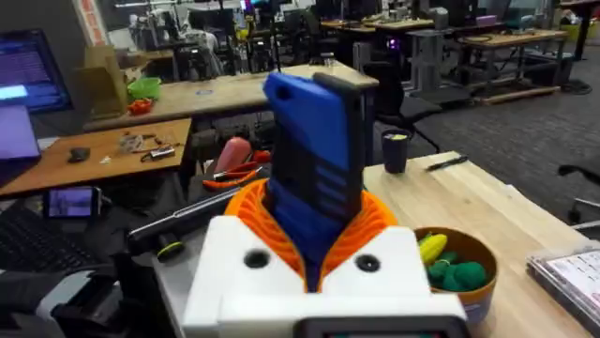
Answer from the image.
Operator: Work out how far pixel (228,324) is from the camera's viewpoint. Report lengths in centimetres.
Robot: Around 7.0 centimetres.
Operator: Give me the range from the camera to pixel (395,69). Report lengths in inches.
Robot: I'd say 85.7 inches.
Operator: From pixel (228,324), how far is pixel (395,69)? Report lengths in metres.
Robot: Around 2.279 metres.
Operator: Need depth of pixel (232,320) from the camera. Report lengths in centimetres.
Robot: Looks like 7.0 centimetres.
